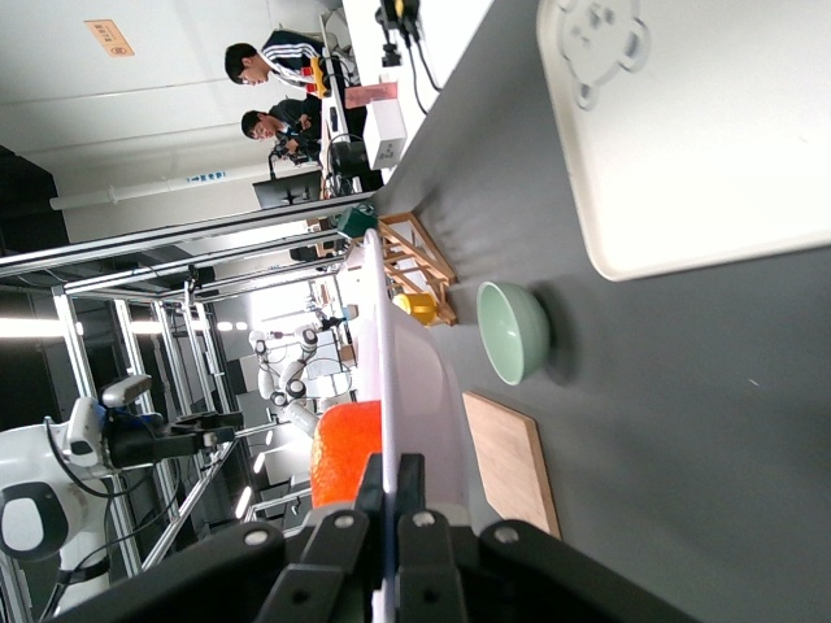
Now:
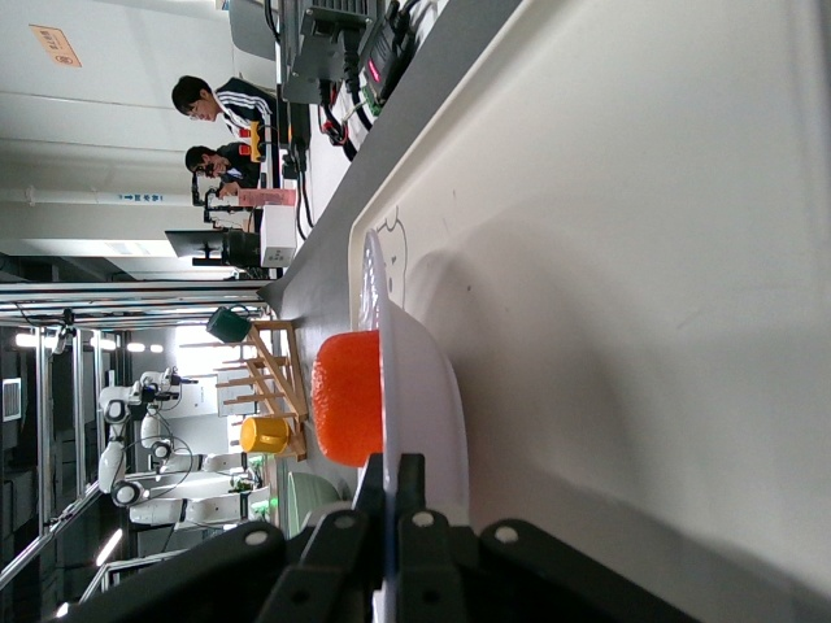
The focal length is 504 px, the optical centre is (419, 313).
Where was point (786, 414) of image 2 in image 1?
out of view
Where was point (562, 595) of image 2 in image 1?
on the gripper
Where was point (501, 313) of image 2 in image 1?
out of view
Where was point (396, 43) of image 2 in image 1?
out of view
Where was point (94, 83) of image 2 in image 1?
[148, 70]
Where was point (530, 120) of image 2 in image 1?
out of view
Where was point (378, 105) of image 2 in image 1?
out of view
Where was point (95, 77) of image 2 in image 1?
[148, 63]
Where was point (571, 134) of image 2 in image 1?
out of view
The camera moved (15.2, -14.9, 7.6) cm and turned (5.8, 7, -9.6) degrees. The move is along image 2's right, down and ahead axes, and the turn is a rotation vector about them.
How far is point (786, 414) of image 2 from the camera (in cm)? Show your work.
Same point in image 1: out of view, so can't triangulate
Depth: about 9.7 cm
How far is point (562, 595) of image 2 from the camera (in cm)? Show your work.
Same point in image 1: it moves with the camera, so can't triangulate
Depth: about 9.3 cm
